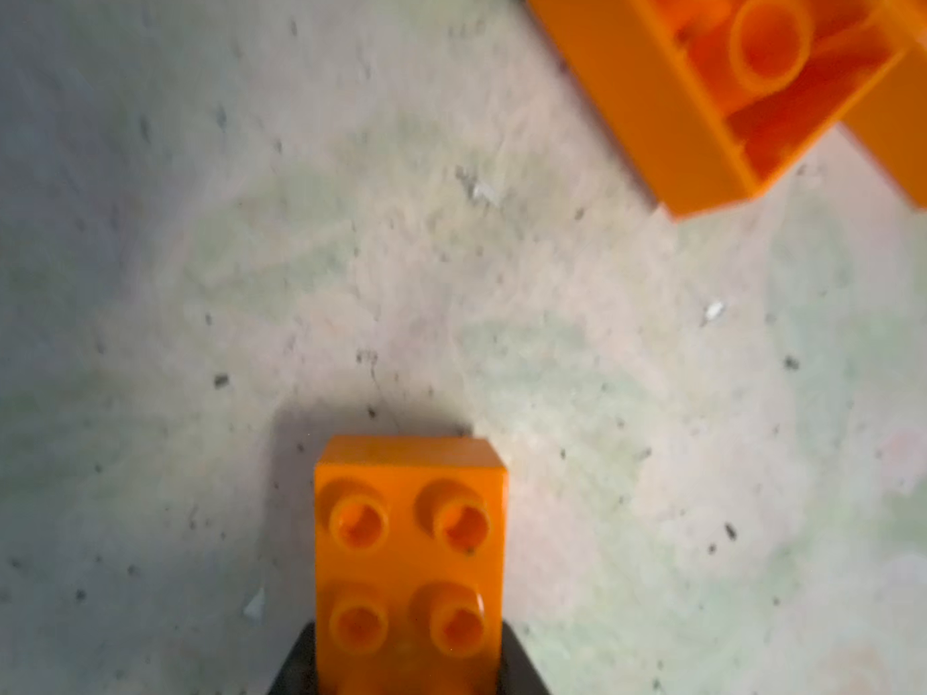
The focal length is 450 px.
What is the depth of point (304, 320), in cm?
8.4
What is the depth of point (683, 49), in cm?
7.3
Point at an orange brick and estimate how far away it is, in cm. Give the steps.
Location: (408, 553)
Edges: (316, 590), (502, 590)
Size in pixels = 502 - 316 = 186 px
Physical size: about 3.1 cm
Distance from the camera = focal length * physical size / size in pixels = 450 * 3.1 / 186 = 7.5 cm
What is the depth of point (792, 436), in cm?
10.0
